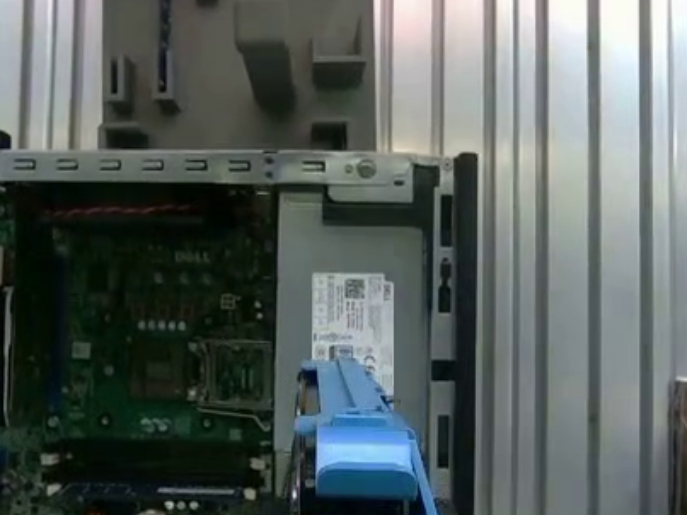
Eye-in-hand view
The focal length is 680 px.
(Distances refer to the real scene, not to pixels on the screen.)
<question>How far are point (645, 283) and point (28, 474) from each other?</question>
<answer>Looks like 19.0 inches.</answer>
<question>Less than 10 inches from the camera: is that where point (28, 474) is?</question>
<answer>No</answer>
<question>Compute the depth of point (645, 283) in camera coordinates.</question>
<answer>Close to 20.7 inches.</answer>
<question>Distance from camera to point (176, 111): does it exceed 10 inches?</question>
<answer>Yes</answer>
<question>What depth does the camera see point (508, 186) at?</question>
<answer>I'd say 20.7 inches.</answer>
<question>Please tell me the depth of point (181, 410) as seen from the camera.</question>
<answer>Approximately 19.1 inches.</answer>
